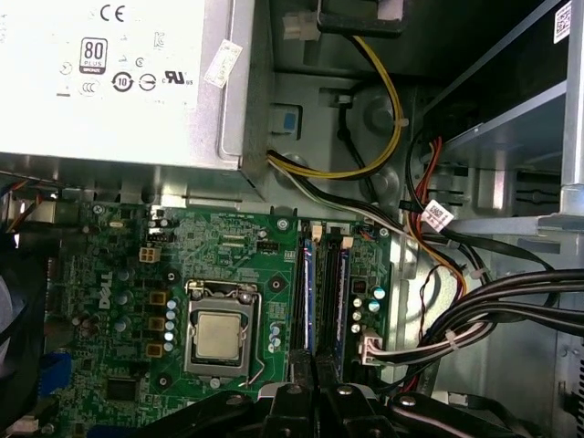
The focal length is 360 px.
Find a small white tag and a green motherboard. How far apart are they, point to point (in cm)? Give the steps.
Small white tag: at (217, 73), depth ≈ 11.8 cm
Green motherboard: at (147, 274), depth ≈ 25.6 cm
Gap in the image plane ≈ 11.5 cm
Depth gap = 25.6 - 11.8 = 13.8 cm
Straight-line distance = √(gap in the image plane² + depth gap²) = √(11.5² + 13.8²) = 18.0 cm
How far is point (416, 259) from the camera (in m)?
0.27
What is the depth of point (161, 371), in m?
0.26
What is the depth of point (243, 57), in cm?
11.8
